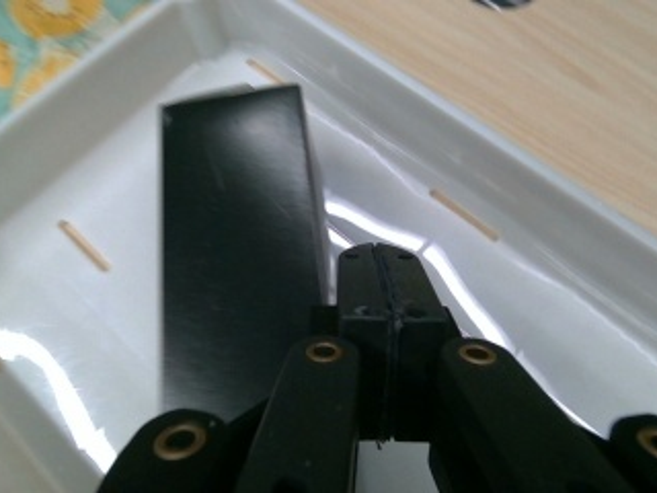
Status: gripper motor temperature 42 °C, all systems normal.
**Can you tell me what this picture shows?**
A black gripper with closed fingers reaches over a shiny white tray holding a dark rectangular box and a few small, thin tan sticks, with light wood grain and a patterned yellow and teal area beyond it.

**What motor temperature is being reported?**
42 °C

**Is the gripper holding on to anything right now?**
No, its fingers are closed together and don't appear to be holding anything.

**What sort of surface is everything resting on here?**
A white tray on a light wood-look surface.

**Is distance camera to the tray at (50, 132) smaller than 30 cm?**
yes

